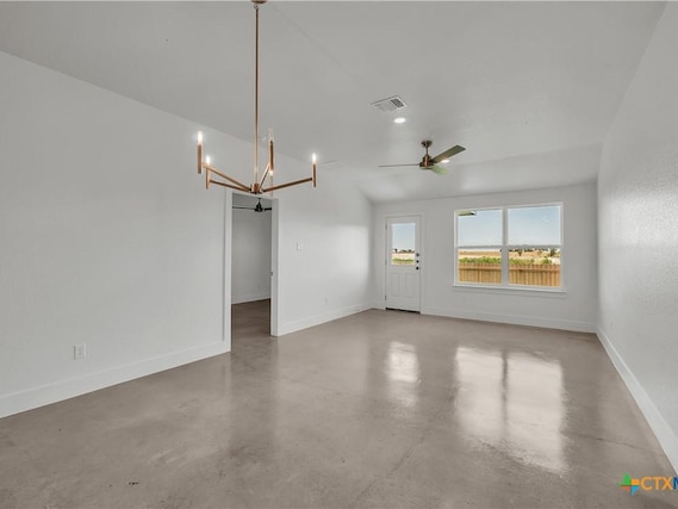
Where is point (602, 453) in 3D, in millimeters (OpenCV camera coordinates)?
(1687, 1275, 2114)

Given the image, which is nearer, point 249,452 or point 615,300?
point 249,452

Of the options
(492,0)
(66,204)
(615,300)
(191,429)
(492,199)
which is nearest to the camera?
(492,0)

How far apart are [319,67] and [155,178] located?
6.87ft

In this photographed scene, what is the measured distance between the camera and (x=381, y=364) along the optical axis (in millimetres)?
3829

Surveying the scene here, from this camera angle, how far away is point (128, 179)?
3.29 metres

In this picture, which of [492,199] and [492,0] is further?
[492,199]

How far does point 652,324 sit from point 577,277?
140 inches

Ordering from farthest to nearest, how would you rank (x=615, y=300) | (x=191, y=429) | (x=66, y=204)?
(x=615, y=300) → (x=66, y=204) → (x=191, y=429)

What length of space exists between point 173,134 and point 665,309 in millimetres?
4534

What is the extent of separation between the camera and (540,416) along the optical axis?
259 centimetres

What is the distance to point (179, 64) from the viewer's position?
8.84 feet

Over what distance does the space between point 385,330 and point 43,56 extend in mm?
5071

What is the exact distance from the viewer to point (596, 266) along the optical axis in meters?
5.33

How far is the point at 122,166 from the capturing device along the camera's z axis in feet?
10.7

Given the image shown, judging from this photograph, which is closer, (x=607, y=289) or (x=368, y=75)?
(x=368, y=75)

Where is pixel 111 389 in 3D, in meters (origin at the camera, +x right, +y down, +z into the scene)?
(-2.12, 1.25, 3.08)

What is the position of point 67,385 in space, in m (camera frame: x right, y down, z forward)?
(-2.35, 1.14, 2.87)

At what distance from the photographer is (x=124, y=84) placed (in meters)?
3.01

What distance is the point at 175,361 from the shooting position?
3.69 m

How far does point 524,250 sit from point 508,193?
110cm

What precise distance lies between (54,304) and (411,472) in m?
3.10

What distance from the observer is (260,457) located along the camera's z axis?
2063 mm
